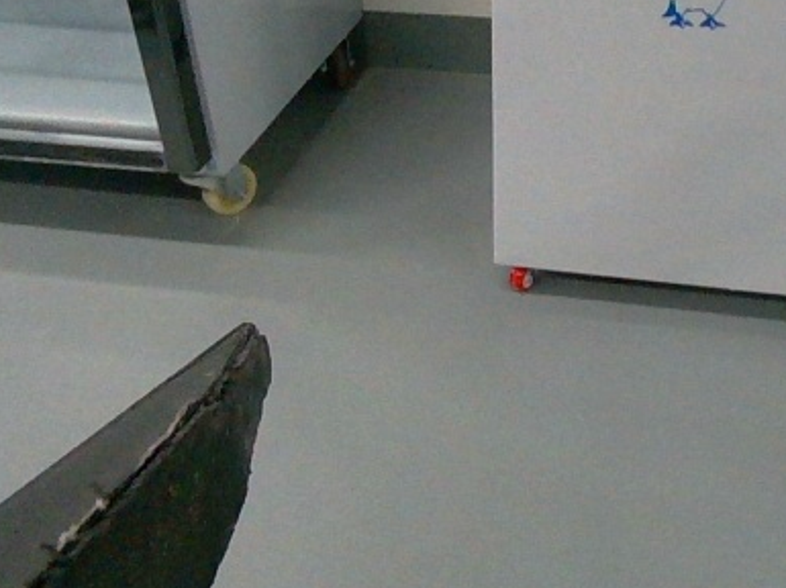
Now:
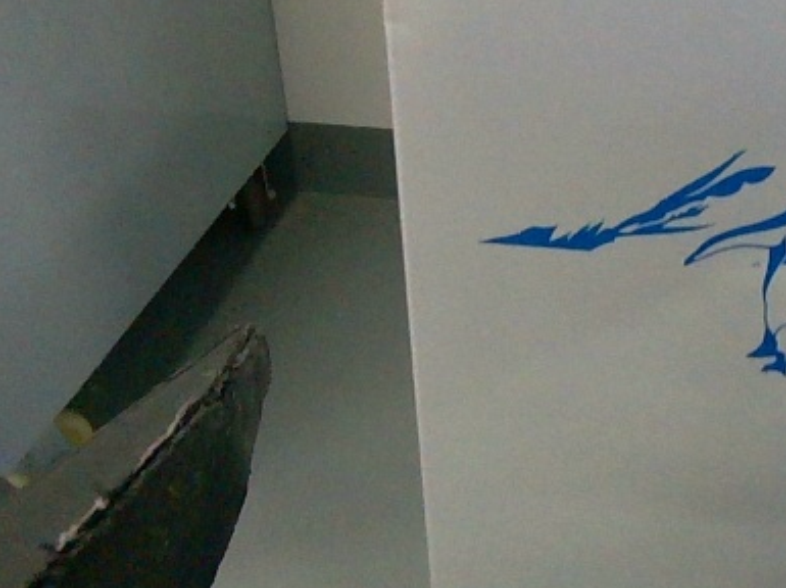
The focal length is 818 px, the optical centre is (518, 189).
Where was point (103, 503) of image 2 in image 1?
on the gripper
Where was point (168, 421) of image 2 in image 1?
on the gripper
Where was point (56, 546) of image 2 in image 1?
on the gripper
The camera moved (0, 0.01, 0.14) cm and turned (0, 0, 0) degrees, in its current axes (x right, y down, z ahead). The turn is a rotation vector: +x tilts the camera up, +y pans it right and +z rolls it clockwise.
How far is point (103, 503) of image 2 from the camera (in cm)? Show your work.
Match in image 1: it moves with the camera, so can't triangulate
Depth by eye: about 6.8 cm
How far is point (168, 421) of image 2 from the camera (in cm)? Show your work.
Match in image 1: it moves with the camera, so can't triangulate
Depth by eye: about 7.8 cm
